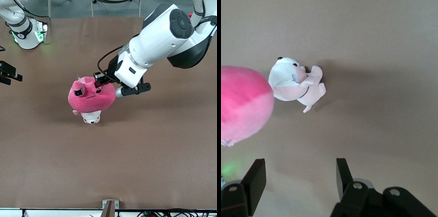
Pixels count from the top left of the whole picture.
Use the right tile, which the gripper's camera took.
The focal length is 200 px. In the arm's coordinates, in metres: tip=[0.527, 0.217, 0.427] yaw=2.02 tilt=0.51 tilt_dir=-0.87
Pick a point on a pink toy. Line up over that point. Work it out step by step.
Pink toy: at (225, 102)
Where the gripper would land: (384, 82)
Gap right in the image: about -0.191 m
Gap up in the image: about 0.012 m, after correcting for the viewing angle (in raw pixels, the point is below the landing spot)
Image right, in the arm's axes = (cos(yaw), sin(yaw)) = (cos(2.02), sin(2.02)) = (-0.434, 0.901)
Image up, in the arm's axes = (-sin(yaw), cos(yaw)) = (-0.901, -0.434)
Move = gap right * image right + gap up * image up = -0.191 * (-0.434, 0.901) + 0.012 * (-0.901, -0.434) = (0.072, -0.177) m
Goal = tip + move = (0.527, 0.217) + (0.072, -0.177) = (0.599, 0.040) m
Distance to move = sqrt(0.072^2 + (-0.177)^2) = 0.191 m
Already lined up (within 0.02 m)? 0.191 >= 0.02, so no
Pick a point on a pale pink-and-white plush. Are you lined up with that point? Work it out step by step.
Pale pink-and-white plush: at (296, 81)
Where the gripper would land: (384, 82)
Gap right in the image: about -0.183 m
Gap up in the image: about 0.014 m
Image right, in the arm's axes = (cos(yaw), sin(yaw)) = (cos(2.02), sin(2.02)) = (-0.434, 0.901)
Image up, in the arm's axes = (-sin(yaw), cos(yaw)) = (-0.901, -0.434)
Move = gap right * image right + gap up * image up = -0.183 * (-0.434, 0.901) + 0.014 * (-0.901, -0.434) = (0.067, -0.171) m
Goal = tip + move = (0.527, 0.217) + (0.067, -0.171) = (0.594, 0.046) m
Distance to move = sqrt(0.067^2 + (-0.171)^2) = 0.184 m
Lined up (within 0.02 m)? 0.184 >= 0.02, so no
